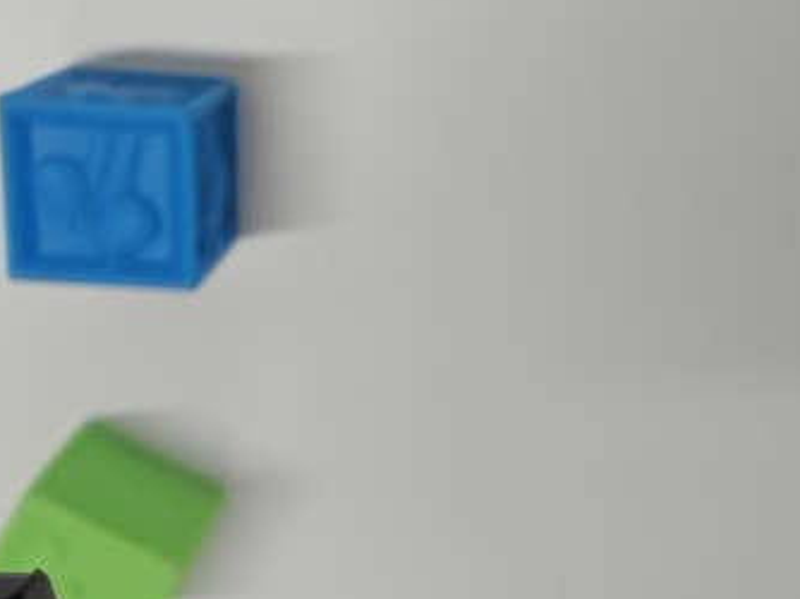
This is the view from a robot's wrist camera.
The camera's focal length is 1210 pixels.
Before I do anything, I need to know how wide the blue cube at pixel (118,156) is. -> roughly 2.6 inches
